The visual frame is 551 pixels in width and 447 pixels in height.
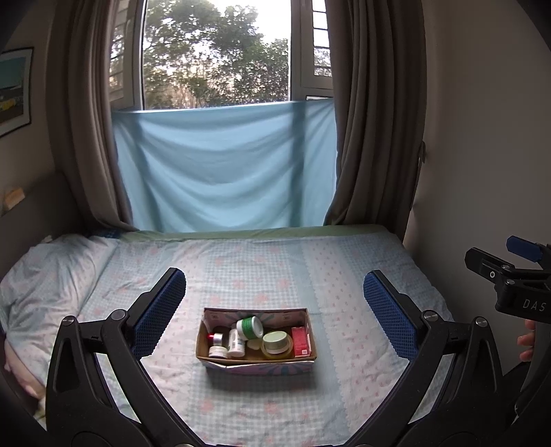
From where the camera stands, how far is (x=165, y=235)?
3.313ft

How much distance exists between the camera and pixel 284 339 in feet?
1.65

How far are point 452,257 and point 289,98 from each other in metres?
1.14

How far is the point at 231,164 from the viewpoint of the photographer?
111.9 cm

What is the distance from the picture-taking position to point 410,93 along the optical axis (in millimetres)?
773

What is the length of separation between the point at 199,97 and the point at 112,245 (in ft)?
3.00

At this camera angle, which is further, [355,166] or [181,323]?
[355,166]

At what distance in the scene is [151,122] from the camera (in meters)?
0.95

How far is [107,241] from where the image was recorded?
2.793 feet

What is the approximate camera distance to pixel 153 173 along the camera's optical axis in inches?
43.16

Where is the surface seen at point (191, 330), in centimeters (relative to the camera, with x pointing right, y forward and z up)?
(-27.8, 57.9, -39.9)

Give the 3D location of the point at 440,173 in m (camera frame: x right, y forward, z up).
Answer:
(0.795, 0.781, 0.181)

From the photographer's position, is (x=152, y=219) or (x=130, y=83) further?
(x=152, y=219)

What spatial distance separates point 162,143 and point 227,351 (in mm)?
1062

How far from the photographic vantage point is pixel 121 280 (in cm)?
72.1

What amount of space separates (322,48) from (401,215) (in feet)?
3.33

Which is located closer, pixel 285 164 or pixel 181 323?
pixel 181 323
